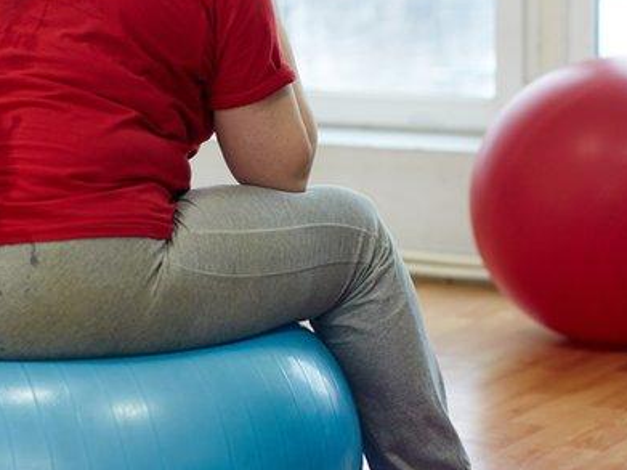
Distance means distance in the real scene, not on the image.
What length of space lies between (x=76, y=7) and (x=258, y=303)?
417mm

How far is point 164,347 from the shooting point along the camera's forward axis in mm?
2163

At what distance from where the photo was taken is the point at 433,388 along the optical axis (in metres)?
2.40

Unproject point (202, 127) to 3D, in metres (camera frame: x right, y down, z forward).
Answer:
(-0.14, -0.13, 2.28)

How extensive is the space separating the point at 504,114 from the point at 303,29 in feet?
4.44

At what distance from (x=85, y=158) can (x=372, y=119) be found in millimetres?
3040

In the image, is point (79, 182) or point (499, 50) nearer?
point (79, 182)

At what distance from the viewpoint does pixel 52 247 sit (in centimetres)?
207

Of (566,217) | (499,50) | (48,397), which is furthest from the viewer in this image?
(499,50)

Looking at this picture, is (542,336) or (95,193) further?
(542,336)

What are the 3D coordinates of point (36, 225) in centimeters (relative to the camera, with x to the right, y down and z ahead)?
(-32, -1, 208)

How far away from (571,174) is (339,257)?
1.58 metres

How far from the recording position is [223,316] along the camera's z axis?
2.19 metres

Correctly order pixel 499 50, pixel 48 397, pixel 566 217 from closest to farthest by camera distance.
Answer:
pixel 48 397 → pixel 566 217 → pixel 499 50

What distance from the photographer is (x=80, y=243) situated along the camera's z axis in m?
2.09

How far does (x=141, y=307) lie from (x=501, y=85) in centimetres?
286

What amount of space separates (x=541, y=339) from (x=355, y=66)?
4.26 ft

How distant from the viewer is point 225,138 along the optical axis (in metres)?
2.26

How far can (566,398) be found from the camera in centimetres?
358

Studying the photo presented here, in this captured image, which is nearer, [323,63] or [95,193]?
[95,193]

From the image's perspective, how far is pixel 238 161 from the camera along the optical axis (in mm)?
2265

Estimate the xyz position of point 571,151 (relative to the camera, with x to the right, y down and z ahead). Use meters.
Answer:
(0.53, -0.17, 3.79)

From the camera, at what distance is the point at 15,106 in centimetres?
212
